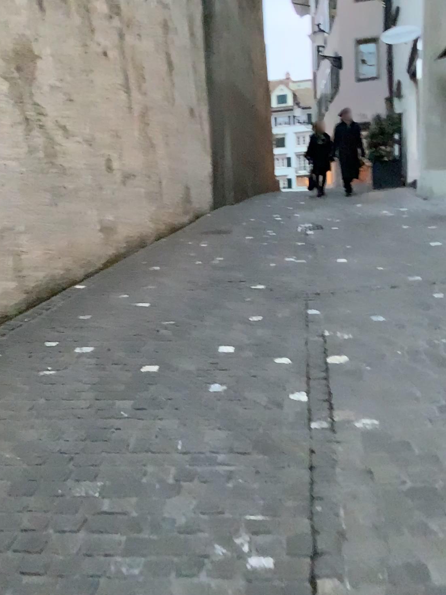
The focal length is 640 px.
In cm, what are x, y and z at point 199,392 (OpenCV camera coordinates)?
(-12, 47, 316)

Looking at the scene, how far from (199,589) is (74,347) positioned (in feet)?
7.94

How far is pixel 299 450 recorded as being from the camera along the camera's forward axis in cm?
253

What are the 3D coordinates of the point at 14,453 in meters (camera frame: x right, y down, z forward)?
(-0.85, 0.64, 2.60)

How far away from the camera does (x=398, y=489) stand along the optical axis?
2.18 meters

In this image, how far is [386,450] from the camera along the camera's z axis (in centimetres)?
246

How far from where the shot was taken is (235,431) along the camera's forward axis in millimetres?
2720

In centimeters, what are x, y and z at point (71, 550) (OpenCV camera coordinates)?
(-46, 78, 194)

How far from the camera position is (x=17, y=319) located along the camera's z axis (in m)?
4.67

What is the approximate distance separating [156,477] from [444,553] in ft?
3.40

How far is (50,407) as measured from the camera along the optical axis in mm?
3042

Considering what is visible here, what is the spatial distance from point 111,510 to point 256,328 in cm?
213

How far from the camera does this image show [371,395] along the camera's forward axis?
2996mm

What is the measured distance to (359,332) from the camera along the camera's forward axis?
155 inches

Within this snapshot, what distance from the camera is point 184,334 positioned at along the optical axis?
4075 mm
